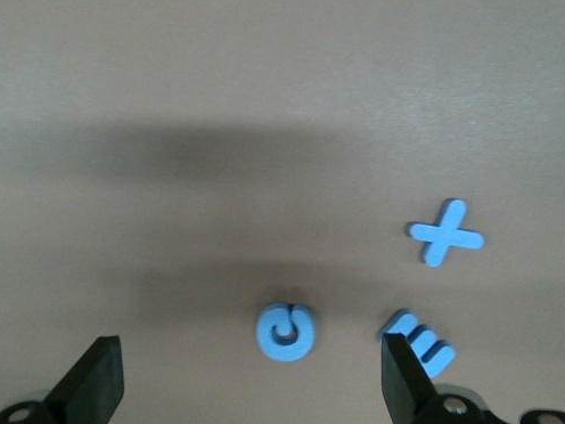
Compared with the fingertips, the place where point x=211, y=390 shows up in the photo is lower.
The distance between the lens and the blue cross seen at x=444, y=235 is 0.228 m.
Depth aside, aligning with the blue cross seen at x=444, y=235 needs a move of 0.096 m to the right and 0.024 m up.
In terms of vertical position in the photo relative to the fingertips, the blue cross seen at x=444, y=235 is further up.
